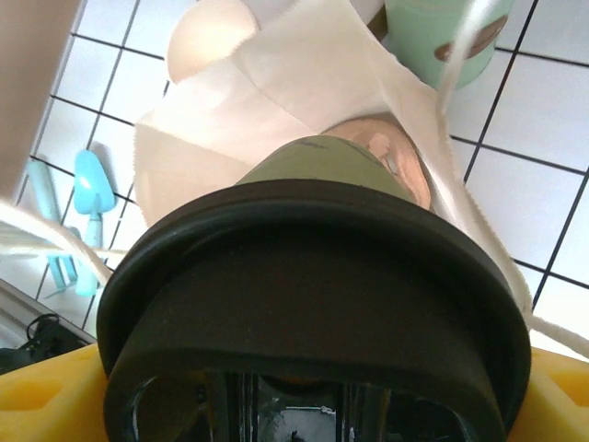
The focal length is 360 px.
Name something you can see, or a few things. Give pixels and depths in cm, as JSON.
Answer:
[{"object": "coffee cup", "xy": [304, 277], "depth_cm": 5.5}]

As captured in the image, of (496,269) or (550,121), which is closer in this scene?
(496,269)

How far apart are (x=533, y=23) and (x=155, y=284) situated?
1.484 feet

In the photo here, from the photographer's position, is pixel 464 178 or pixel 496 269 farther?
pixel 464 178

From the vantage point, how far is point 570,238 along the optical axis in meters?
0.34

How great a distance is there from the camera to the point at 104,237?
1.678 feet

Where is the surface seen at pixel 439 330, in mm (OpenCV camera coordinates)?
(21, 15, 53)

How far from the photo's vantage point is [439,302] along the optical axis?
0.06m

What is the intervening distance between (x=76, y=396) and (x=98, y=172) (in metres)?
0.50

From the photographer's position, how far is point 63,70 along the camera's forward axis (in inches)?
22.00

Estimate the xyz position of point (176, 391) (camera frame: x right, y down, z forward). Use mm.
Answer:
(-24, 34, 74)

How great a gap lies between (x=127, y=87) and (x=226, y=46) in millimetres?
241

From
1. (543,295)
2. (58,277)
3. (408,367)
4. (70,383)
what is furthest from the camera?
(58,277)

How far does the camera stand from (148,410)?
64 mm

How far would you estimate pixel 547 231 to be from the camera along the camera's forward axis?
1.148 ft

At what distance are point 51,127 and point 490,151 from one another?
0.61 metres

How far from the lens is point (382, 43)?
406 millimetres

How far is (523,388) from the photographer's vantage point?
0.218 ft
